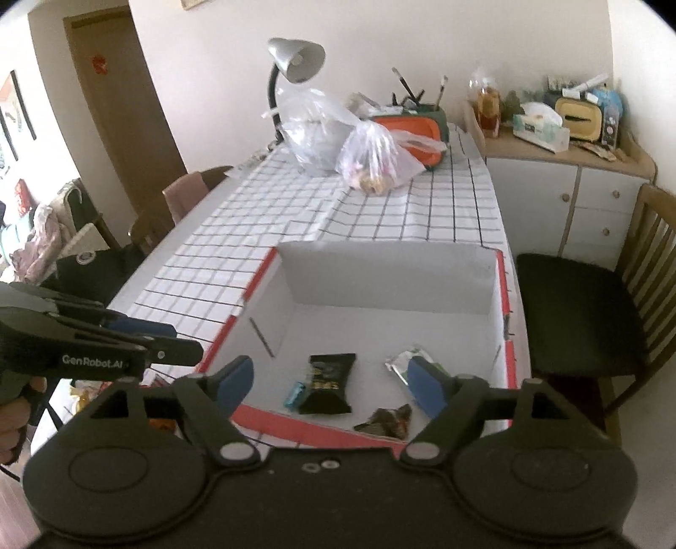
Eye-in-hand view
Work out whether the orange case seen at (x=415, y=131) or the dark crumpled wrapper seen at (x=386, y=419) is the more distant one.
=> The orange case
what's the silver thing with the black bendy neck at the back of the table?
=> a desk lamp
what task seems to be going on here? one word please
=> sorting
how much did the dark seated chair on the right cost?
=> can't tell the chair's price from a photo.
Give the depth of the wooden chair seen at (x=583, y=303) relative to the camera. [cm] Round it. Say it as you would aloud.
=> Sixty-eight centimetres
